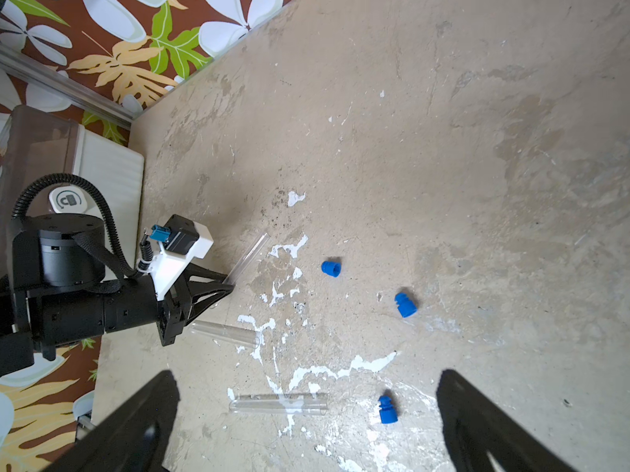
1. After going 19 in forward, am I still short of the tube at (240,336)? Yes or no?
No
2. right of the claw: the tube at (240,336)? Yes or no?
No
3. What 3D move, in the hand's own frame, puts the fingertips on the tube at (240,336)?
Left 3.8 in; down 8.1 in; forward 8.6 in
